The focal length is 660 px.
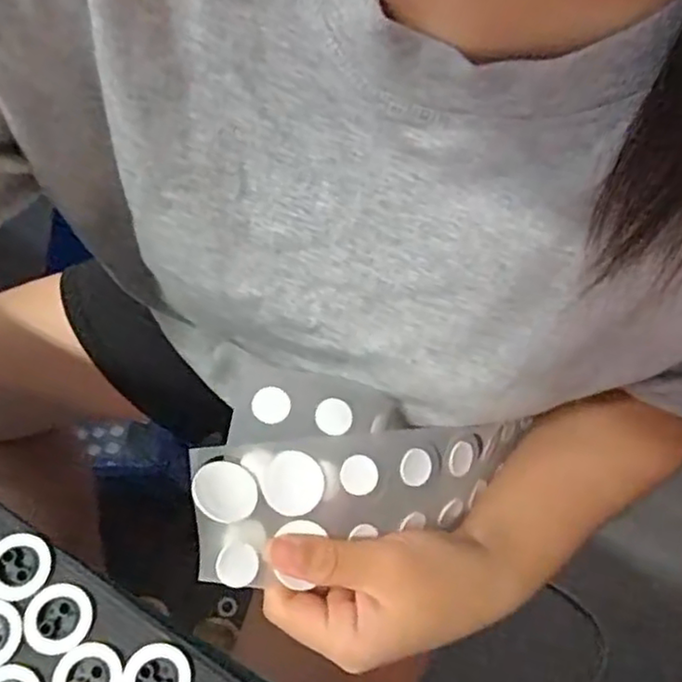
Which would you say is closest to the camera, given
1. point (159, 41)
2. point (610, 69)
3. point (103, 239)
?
point (610, 69)

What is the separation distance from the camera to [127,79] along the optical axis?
0.243 m

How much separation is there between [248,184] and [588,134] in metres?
0.135

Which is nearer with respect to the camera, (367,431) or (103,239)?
(367,431)

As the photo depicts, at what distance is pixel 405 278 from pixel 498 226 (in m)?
0.045

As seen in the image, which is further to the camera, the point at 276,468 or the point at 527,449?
the point at 527,449

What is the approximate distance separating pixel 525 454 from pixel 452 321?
11.8 centimetres

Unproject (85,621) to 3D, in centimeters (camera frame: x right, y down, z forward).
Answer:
(-11.2, 12.3, 29.1)

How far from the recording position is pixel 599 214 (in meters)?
0.230

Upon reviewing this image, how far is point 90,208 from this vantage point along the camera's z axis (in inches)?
13.15

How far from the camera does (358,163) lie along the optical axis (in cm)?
27.1

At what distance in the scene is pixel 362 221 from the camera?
28.1 centimetres

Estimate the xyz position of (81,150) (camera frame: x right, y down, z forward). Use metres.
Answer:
(-0.118, -0.086, 0.300)

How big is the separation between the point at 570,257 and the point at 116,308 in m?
0.500

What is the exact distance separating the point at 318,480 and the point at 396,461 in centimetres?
4.1

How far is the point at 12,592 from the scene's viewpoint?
293 millimetres

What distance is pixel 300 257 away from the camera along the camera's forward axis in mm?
295

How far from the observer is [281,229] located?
29.0cm

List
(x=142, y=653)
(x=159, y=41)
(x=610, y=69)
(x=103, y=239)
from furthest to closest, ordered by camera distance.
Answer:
(x=103, y=239), (x=142, y=653), (x=159, y=41), (x=610, y=69)

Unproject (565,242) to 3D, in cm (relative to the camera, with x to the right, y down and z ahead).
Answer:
(8.5, -3.7, 25.1)

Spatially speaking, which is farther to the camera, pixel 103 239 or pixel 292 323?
pixel 103 239

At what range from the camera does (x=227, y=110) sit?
0.262 meters

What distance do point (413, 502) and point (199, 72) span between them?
210mm
